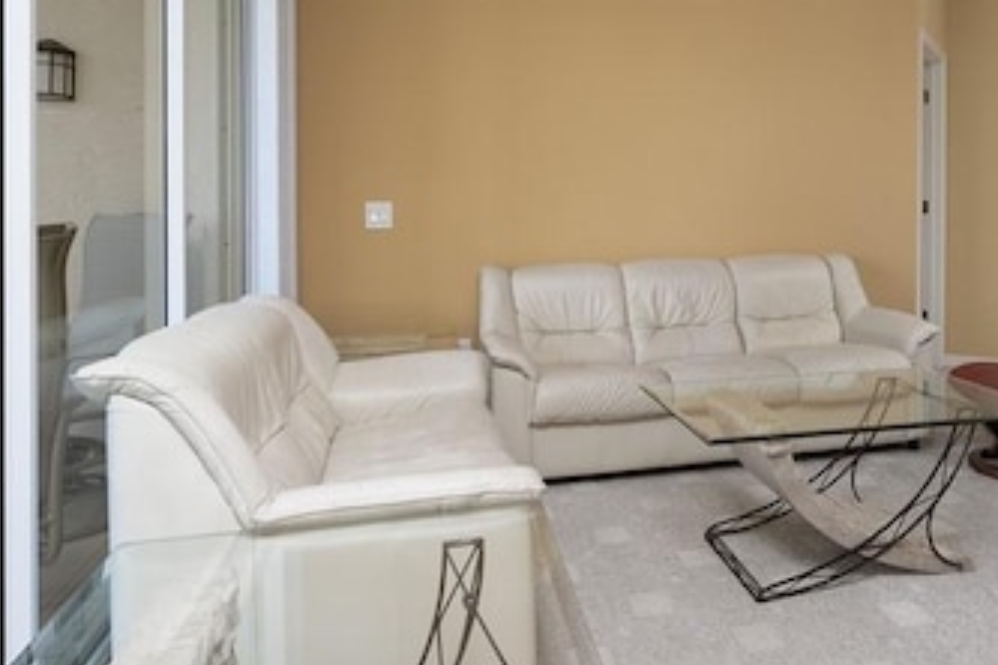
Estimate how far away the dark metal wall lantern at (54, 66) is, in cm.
196.5
